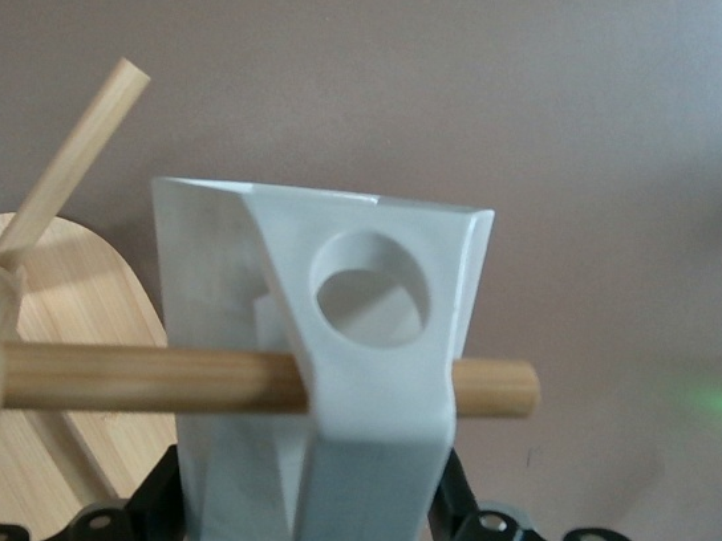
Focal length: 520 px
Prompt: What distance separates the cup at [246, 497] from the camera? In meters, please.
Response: 0.122 m

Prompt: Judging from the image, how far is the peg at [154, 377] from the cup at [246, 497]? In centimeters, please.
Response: 4.5 cm

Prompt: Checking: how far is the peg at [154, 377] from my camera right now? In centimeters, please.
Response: 9.7 cm

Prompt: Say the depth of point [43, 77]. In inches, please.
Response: 11.3 in

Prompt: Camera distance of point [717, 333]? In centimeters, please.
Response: 77.4 cm

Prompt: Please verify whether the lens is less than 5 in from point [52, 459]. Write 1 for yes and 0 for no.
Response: 0

